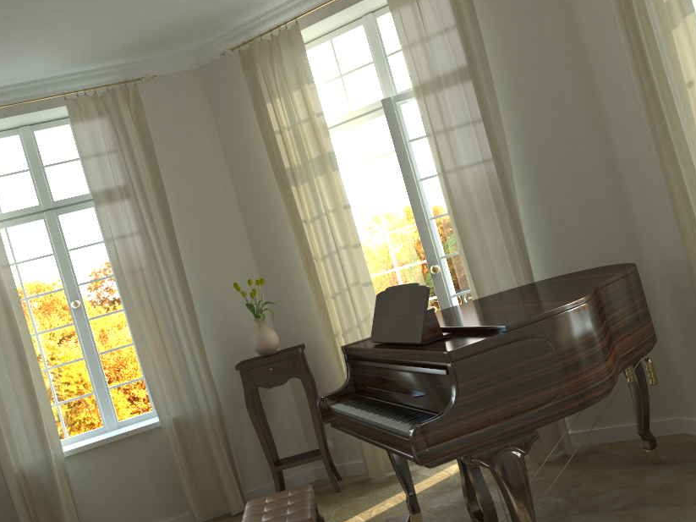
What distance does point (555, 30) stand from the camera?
489cm

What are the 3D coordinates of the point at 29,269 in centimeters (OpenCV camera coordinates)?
(-253, 7, 587)

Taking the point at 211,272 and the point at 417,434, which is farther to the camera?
the point at 211,272

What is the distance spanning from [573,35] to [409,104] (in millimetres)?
1195

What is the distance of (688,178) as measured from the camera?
13.3 ft

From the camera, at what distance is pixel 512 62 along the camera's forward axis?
502 centimetres

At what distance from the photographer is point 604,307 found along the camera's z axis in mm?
3673

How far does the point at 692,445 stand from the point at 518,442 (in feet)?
6.52

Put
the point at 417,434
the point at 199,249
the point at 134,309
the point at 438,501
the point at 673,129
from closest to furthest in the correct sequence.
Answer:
the point at 417,434
the point at 673,129
the point at 438,501
the point at 134,309
the point at 199,249

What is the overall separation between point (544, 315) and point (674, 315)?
6.09 ft

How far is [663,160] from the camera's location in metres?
4.11

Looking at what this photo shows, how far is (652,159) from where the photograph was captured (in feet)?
14.7

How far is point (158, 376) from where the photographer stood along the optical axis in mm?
5643

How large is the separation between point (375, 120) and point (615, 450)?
292cm

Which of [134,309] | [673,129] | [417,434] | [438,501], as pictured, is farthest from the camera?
[134,309]

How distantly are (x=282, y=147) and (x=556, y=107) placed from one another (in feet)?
6.52

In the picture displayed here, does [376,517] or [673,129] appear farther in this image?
[376,517]

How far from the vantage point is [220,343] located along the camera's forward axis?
595 centimetres

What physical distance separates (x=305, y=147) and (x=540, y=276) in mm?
1925

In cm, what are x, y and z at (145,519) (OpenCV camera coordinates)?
(-155, 198, 565)

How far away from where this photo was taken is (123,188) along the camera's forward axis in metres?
5.68

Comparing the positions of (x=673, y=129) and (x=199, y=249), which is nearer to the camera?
(x=673, y=129)

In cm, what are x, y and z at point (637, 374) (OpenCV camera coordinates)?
(167, 66, 439)
